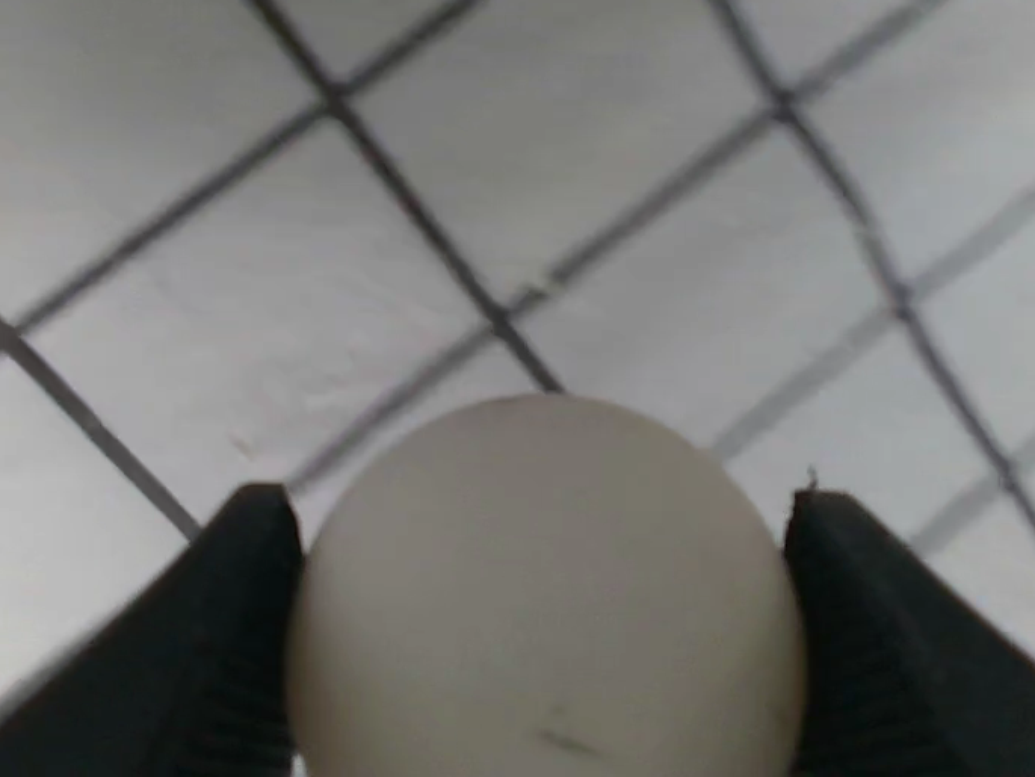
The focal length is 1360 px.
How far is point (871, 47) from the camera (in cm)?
16.5
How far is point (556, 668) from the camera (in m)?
0.096
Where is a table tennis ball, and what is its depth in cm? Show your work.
Pixel: (547, 616)
Edges: (301, 586), (789, 586)
Size in pixels = 789 − 301 = 488 px
Real size ≈ 3.7 cm
Distance from the camera = focal length × real size / size in pixels = 1360 × 3.7 / 488 = 10.3 cm
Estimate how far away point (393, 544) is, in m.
0.104
